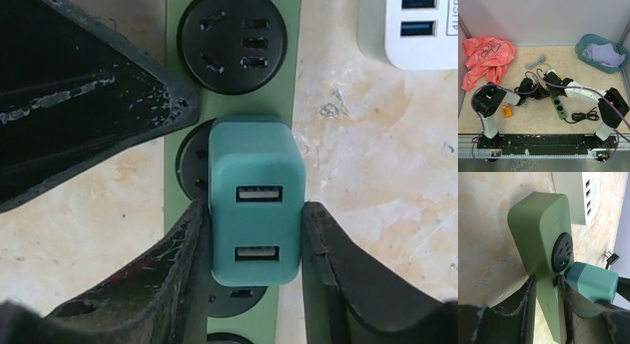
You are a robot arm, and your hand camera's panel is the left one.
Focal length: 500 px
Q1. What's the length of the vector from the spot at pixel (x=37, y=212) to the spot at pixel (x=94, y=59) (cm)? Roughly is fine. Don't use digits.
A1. ten centimetres

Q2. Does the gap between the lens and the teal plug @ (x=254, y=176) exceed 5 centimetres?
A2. yep

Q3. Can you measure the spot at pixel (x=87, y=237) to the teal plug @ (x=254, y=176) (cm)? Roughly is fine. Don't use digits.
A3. eleven centimetres

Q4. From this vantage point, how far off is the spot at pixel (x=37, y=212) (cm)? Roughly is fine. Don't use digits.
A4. twenty-two centimetres

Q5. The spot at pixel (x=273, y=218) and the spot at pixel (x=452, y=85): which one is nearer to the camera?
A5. the spot at pixel (x=273, y=218)

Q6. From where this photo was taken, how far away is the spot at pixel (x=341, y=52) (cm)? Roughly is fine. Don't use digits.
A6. twenty centimetres

